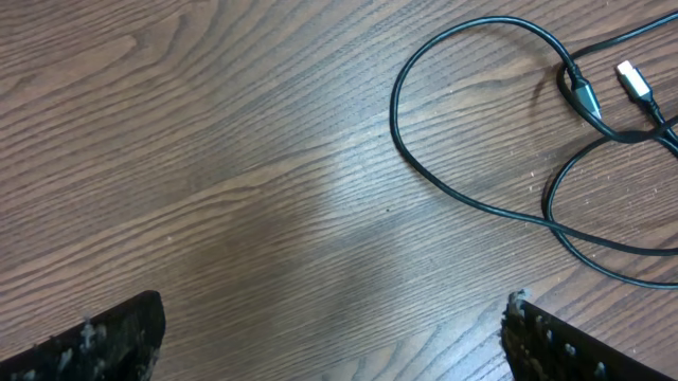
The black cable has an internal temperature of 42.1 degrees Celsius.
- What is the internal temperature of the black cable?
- The internal temperature of the black cable is 42.1 degrees Celsius.
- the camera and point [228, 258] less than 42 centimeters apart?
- yes
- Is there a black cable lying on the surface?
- Yes, a black cable is lying on the surface.
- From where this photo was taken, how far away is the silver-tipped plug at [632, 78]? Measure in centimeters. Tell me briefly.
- Maybe 25.1 centimeters.
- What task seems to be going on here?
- Probably picking up a cable
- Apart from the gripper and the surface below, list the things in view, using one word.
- Cable
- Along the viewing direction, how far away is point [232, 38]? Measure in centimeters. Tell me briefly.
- Point [232, 38] sits about 24.5 centimeters away.
